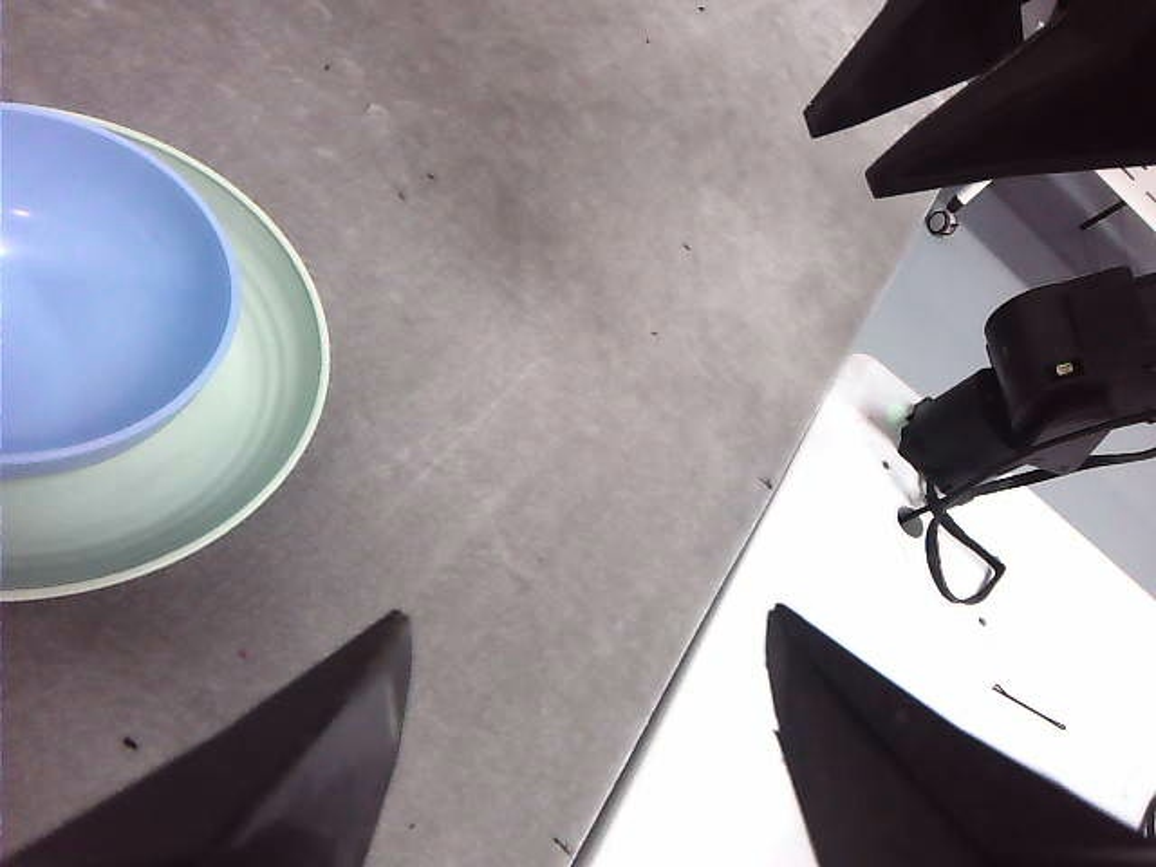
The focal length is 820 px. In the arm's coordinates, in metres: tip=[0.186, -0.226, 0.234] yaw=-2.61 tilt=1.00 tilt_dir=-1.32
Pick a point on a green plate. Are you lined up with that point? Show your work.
Green plate: pixel (102, 524)
Spot straight below the gripper: (349, 830)
Offset right in the picture ≈ -0.100 m
Offset up in the picture ≈ 0.084 m
Picture right, in the arm's axes = (cos(yaw), sin(yaw)) = (cos(-2.61), sin(-2.61)) = (-0.862, -0.507)
Picture up, in the arm's axes = (-sin(yaw), cos(yaw)) = (0.507, -0.862)
Move = offset right × picture right + offset up × picture up = -0.100 × (-0.862, -0.507) + 0.084 × (0.507, -0.862) = (0.129, -0.022) m
New position = tip + move = (0.186, -0.226) + (0.129, -0.022) = (0.315, -0.248) m
Length of the move = √(0.129² + (-0.022)²) = 0.131 m
Lined up (within 0.02 m)? 0.131 ≥ 0.02, so no
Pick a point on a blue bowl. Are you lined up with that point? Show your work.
Blue bowl: pixel (118, 275)
Spot straight below the gripper: (349, 830)
Offset right in the picture ≈ -0.120 m
Offset up in the picture ≈ 0.174 m
Picture right, in the arm's axes = (cos(yaw), sin(yaw)) = (cos(-2.61), sin(-2.61)) = (-0.862, -0.507)
Picture up, in the arm's axes = (-sin(yaw), cos(yaw)) = (0.507, -0.862)
Move = offset right × picture right + offset up × picture up = -0.120 × (-0.862, -0.507) + 0.174 × (0.507, -0.862) = (0.192, -0.089) m
New position = tip + move = (0.186, -0.226) + (0.192, -0.089) = (0.378, -0.315) m
Length of the move = √(0.192² + (-0.089)²) = 0.212 m
Lined up (within 0.02 m)? 0.212 ≥ 0.02, so no
